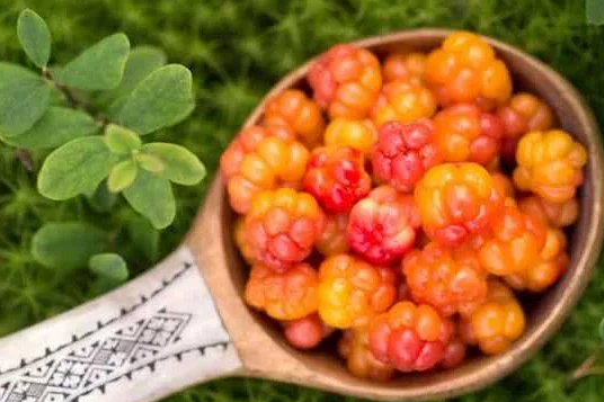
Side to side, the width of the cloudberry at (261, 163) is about 2 centimeters.
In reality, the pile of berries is 9 centimeters wide.
